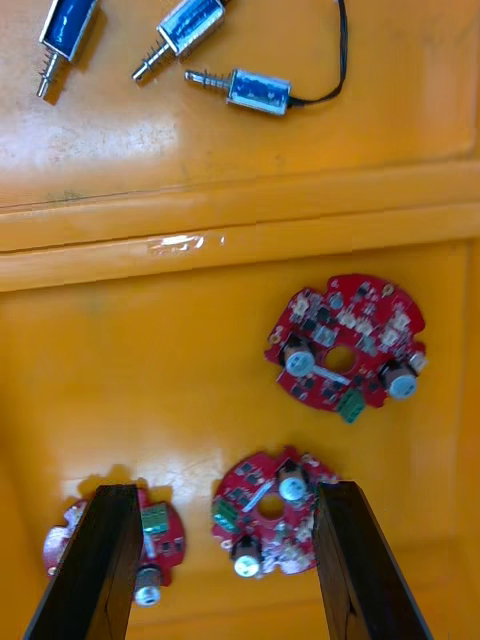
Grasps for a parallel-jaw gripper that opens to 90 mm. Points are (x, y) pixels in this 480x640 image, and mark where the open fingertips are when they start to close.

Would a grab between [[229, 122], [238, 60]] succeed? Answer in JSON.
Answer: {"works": true}

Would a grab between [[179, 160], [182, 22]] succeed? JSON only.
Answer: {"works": false, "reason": "blocked"}

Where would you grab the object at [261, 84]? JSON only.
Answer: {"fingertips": [[259, 139], [267, 57]]}

